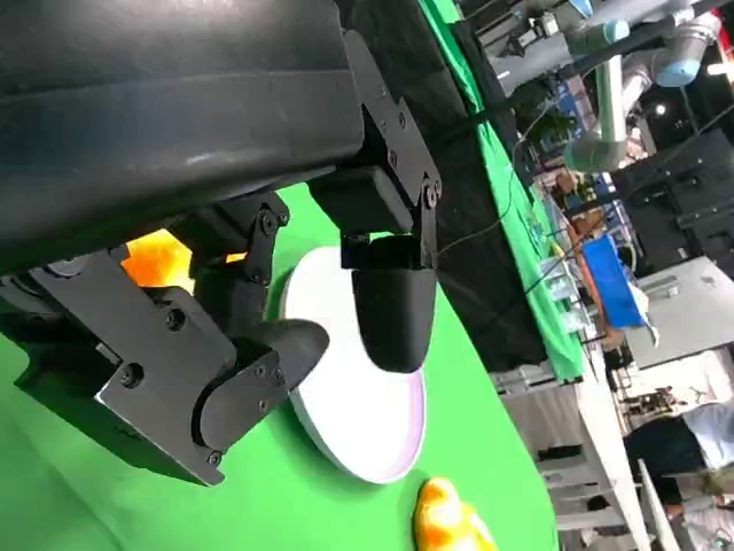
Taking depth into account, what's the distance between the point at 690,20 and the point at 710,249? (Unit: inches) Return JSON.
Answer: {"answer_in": 44.6}
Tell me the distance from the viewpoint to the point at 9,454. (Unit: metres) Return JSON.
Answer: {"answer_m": 0.170}
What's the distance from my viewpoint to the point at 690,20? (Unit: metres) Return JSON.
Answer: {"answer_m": 1.470}
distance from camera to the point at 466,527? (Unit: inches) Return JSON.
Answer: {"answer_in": 15.6}
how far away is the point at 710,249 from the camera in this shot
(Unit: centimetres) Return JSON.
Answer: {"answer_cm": 213.7}
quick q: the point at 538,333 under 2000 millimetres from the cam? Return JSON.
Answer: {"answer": true}
